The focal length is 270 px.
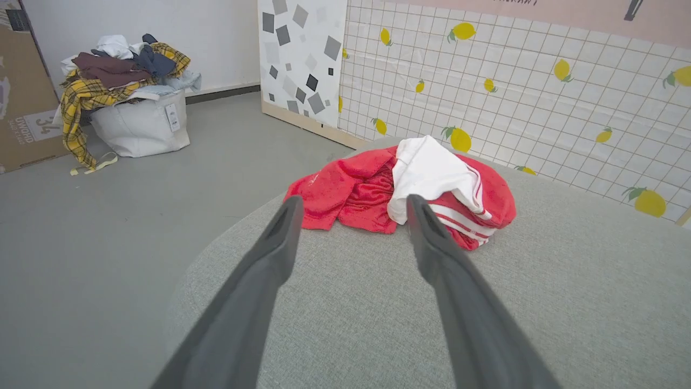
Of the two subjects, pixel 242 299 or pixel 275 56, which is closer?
pixel 242 299

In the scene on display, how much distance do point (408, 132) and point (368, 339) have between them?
0.975 m

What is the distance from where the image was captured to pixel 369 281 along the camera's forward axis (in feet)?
0.820

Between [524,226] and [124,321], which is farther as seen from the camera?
[124,321]

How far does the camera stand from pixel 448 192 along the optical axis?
265 mm

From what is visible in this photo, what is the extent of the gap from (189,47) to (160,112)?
68.3cm

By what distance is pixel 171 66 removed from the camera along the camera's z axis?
3.260 ft

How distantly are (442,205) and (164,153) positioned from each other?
124.4 centimetres

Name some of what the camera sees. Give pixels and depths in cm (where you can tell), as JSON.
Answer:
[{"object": "cardboard carton", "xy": [24, 97]}, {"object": "pale bag", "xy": [141, 127], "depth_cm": 101.4}]

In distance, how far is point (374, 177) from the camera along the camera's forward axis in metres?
0.332

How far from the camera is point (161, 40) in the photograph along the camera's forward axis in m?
1.352

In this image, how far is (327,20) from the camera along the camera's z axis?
109.4 cm

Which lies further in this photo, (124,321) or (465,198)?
(124,321)

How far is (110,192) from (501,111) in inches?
54.18

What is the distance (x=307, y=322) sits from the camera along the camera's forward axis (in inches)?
8.69

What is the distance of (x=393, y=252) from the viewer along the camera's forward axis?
0.279 meters

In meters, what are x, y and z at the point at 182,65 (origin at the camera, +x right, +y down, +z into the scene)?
(-0.635, -0.465, 1.021)

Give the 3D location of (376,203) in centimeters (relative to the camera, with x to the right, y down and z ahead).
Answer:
(3.8, 2.4, 32.0)
